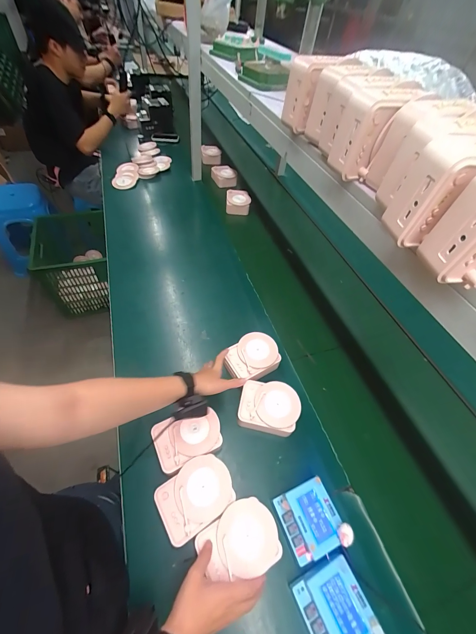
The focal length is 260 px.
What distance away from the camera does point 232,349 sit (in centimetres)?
66.5

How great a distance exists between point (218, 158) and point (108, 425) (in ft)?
4.699

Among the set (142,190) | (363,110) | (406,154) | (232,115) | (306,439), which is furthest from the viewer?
(232,115)

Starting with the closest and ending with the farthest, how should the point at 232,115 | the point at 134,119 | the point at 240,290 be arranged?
the point at 240,290 < the point at 134,119 < the point at 232,115

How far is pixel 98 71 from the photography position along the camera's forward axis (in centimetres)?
173.7

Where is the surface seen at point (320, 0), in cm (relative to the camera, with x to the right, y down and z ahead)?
(19.5, -74.7, 61.6)

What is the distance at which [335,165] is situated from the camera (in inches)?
15.10

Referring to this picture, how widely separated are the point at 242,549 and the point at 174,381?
0.962 feet

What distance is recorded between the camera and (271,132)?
0.766 meters

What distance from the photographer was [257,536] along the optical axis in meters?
0.443

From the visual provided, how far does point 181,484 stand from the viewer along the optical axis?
1.572ft

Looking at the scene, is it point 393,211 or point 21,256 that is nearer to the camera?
point 393,211

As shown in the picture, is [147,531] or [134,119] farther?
[134,119]

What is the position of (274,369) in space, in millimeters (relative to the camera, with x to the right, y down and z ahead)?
(95, 138, 686)

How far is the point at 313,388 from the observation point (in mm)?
687

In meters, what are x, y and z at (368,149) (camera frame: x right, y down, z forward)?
(0.176, -0.227, 0.353)

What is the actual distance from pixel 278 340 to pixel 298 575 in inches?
18.87

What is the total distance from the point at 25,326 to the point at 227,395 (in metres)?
1.525

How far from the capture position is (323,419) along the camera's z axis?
642 millimetres

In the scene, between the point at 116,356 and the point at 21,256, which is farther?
the point at 21,256

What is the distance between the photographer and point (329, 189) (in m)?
0.435

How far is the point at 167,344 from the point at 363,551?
675mm

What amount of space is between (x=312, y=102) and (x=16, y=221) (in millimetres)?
1957
